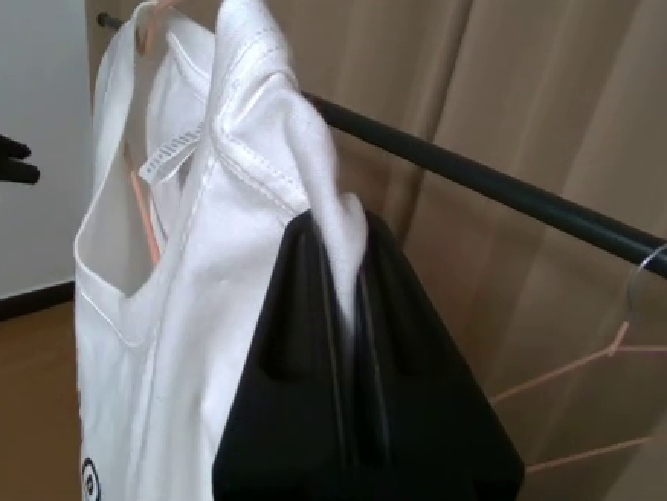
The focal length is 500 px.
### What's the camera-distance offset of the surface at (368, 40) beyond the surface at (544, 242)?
11.8 centimeters

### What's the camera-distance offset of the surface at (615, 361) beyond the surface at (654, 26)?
12.7 centimeters

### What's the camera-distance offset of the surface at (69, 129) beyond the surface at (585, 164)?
91.9 centimeters

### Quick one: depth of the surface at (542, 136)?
65.1 centimeters

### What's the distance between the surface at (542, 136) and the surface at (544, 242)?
13.6 centimeters

